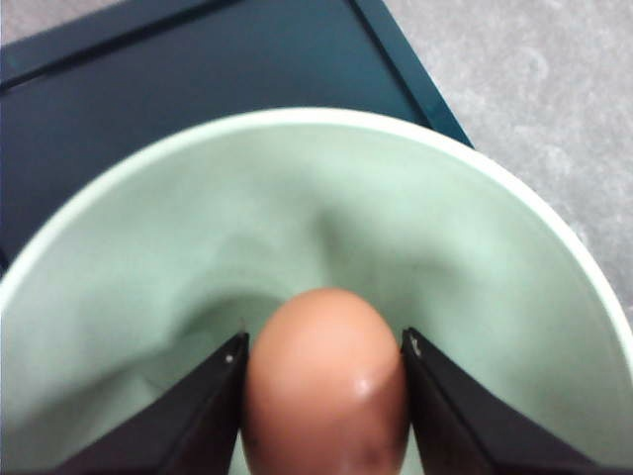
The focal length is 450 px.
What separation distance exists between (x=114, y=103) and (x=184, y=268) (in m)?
0.070

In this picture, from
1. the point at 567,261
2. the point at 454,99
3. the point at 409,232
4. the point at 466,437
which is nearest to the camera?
the point at 466,437

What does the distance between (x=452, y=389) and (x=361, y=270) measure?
0.173 feet

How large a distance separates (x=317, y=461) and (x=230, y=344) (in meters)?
0.036

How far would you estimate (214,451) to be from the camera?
94 millimetres

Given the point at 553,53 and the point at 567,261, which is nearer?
the point at 567,261

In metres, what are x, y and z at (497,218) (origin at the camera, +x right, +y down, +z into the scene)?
(0.040, -0.004, 0.106)

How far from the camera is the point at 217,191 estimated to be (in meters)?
0.109

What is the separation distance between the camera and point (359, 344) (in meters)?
0.104

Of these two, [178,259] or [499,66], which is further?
[499,66]

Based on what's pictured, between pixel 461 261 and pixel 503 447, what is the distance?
0.183ft

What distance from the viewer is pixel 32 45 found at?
0.147 metres

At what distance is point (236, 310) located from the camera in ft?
0.444

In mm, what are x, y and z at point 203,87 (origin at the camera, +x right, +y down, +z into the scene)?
(-44, -52, 157)

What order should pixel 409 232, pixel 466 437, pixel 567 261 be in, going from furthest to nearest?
pixel 409 232 → pixel 567 261 → pixel 466 437

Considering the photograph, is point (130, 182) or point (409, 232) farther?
point (409, 232)

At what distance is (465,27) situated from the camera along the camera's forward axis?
0.593ft

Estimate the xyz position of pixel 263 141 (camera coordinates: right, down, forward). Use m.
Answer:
(-0.015, -0.021, 0.101)

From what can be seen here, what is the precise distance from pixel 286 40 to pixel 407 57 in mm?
45

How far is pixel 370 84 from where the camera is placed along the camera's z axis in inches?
6.52

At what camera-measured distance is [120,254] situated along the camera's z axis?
101 mm

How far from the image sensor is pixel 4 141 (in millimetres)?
143

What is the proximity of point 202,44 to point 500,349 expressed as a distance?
14.0 cm
